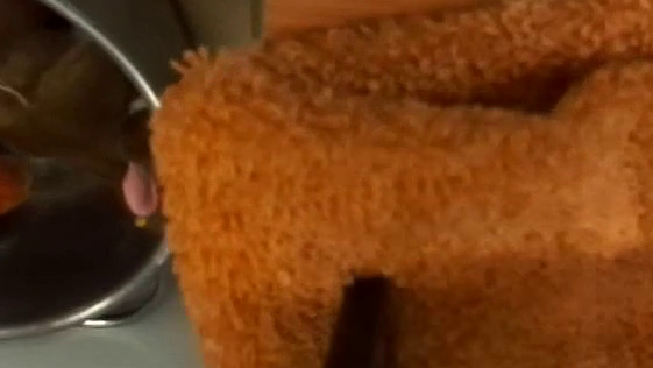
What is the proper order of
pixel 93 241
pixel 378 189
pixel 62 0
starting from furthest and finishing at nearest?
pixel 93 241, pixel 62 0, pixel 378 189

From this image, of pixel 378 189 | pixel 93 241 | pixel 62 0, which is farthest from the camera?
pixel 93 241

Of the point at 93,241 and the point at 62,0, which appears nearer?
the point at 62,0

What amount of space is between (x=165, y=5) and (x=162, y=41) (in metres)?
0.016

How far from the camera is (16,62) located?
0.210 metres

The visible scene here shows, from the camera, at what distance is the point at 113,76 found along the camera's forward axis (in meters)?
0.208

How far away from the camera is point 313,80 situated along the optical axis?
0.476 ft

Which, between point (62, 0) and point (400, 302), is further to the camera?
point (62, 0)

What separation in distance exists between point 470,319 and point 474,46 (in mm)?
50

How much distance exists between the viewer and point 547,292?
0.500 ft

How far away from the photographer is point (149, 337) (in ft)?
0.856

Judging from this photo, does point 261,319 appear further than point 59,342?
No

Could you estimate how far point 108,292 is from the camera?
24.1 centimetres

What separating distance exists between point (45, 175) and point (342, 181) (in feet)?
0.457

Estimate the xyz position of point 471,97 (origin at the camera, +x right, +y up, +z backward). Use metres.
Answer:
(0.025, 0.015, -0.146)

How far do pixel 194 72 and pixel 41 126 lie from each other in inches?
3.50

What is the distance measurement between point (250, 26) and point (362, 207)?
11.4 cm

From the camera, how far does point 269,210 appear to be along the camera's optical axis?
14.2cm

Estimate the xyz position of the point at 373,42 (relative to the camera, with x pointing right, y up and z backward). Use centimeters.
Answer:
(0.8, 2.4, -14.6)

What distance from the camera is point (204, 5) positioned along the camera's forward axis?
9.41 inches

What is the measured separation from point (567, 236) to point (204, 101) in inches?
2.50

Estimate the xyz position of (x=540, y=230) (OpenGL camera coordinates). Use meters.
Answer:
(0.036, -0.008, -0.141)

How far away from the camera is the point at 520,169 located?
0.136 m
